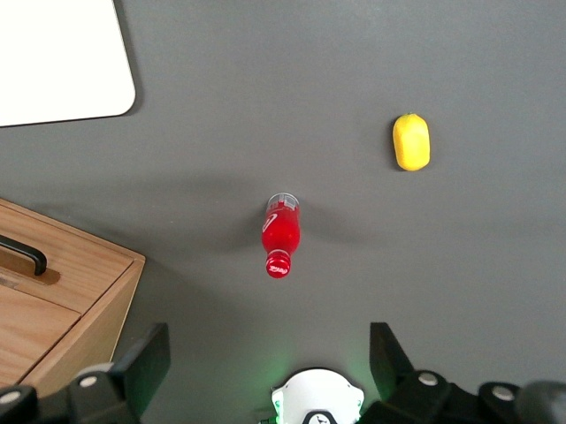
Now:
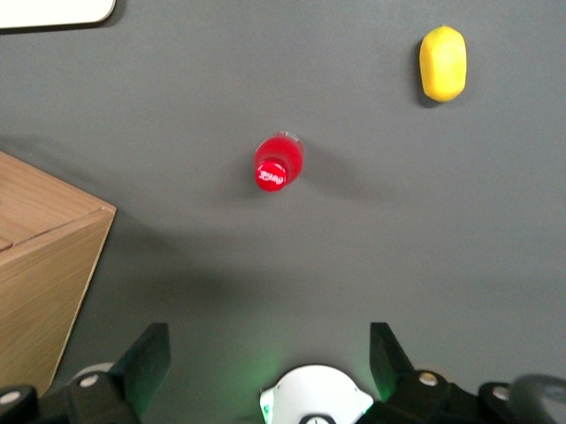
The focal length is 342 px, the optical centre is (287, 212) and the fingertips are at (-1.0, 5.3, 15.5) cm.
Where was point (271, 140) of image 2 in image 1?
[275, 216]
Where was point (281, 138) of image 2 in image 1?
[282, 210]
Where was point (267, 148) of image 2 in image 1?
[272, 226]
